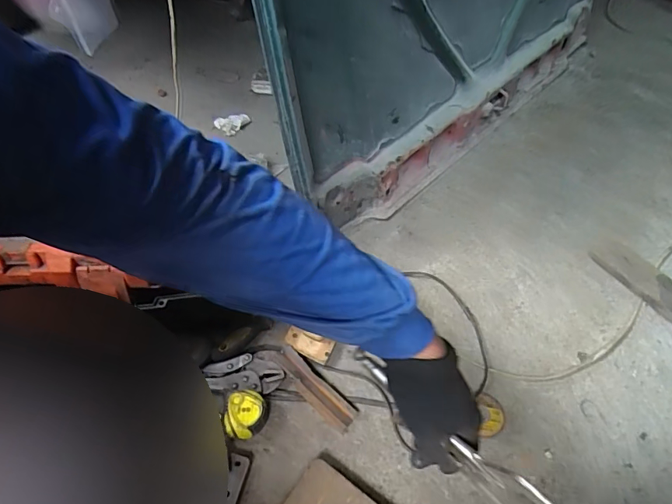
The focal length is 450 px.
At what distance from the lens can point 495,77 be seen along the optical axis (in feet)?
3.485

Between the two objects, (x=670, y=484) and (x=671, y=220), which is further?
(x=671, y=220)

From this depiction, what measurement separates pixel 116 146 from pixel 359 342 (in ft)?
0.816

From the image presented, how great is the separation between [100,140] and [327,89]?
1.638 ft

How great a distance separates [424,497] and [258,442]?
0.249 metres

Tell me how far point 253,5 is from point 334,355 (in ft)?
1.768

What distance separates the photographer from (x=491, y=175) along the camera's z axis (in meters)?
1.073

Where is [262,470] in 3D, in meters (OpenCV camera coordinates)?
(-0.106, 0.315, 0.648)

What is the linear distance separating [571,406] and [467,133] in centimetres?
64.9

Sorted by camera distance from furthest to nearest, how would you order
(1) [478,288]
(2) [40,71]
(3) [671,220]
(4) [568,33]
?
(4) [568,33], (3) [671,220], (1) [478,288], (2) [40,71]

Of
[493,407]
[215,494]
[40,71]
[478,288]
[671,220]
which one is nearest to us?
[40,71]

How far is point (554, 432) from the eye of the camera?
695mm

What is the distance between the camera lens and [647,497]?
0.639 metres

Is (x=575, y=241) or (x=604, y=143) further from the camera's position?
(x=604, y=143)

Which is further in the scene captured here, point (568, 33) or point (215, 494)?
point (568, 33)

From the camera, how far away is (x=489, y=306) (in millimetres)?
836

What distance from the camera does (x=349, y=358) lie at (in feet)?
2.525

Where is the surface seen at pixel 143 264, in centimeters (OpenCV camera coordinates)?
(-16.0, 1.1, 37.3)

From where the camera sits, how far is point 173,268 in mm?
380

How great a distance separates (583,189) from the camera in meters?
1.050

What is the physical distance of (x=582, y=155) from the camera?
114.2 cm

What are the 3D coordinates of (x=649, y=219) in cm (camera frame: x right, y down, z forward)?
(67.9, -7.0, 97.6)

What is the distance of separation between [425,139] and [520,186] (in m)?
0.285
